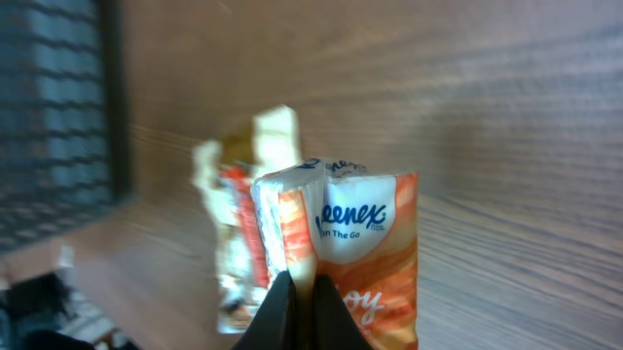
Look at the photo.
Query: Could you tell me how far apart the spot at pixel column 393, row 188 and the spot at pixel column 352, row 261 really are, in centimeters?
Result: That's roughly 2.5 centimeters.
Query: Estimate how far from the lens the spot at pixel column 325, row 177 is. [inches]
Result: About 3.6 inches.
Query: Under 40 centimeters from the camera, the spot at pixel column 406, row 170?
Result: Yes
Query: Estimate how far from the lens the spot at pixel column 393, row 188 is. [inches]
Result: Looks like 3.7 inches.
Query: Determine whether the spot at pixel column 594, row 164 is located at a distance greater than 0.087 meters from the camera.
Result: Yes
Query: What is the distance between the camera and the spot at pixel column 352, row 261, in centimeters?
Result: 9.4 centimeters.
